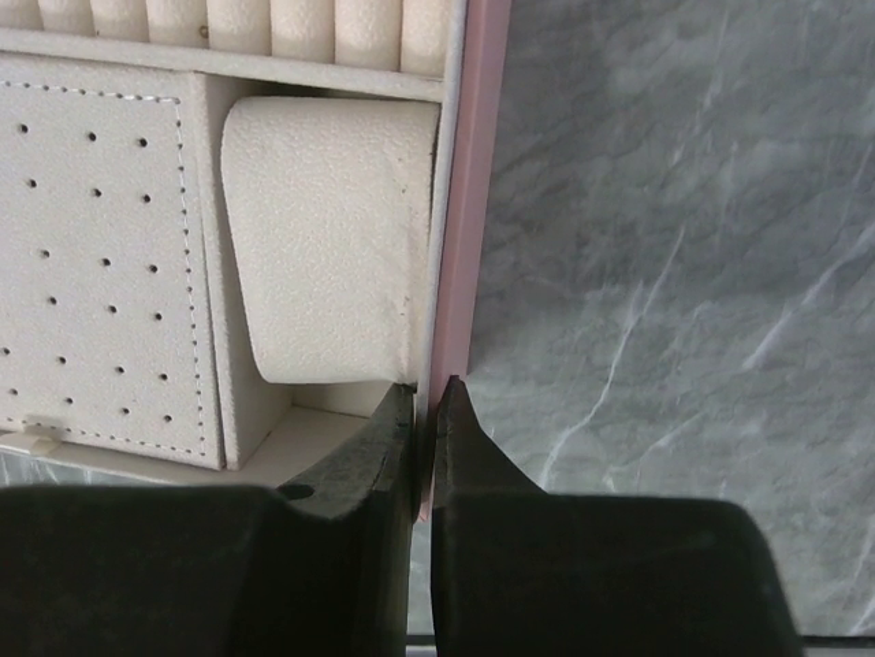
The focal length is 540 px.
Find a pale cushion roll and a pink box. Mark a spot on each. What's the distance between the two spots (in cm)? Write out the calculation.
Pale cushion roll: at (335, 233), depth ≈ 12.8 cm
Pink box: at (458, 205), depth ≈ 11.2 cm
Offset across the image ≈ 2.9 cm
Depth offset = 12.8 - 11.2 = 1.6 cm
Straight-line distance = √(offset across the image² + depth offset²) = √(2.9² + 1.6²) = 3.3 cm
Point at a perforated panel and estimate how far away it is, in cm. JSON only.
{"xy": [96, 260], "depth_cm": 14.1}
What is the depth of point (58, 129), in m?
0.131
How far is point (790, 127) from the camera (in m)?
0.158
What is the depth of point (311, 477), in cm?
8.1
